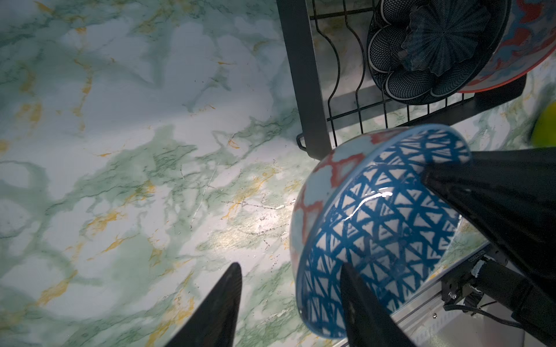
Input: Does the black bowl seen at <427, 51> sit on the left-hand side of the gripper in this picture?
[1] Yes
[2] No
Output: 2
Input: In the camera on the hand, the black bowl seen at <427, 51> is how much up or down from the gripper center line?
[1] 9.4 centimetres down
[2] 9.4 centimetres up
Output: 2
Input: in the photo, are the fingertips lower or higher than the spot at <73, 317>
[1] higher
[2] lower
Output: 1
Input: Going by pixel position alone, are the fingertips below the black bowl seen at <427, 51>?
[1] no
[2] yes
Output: 2
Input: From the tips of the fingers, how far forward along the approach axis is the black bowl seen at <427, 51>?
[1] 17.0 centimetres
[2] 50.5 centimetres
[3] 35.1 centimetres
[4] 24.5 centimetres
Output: 1
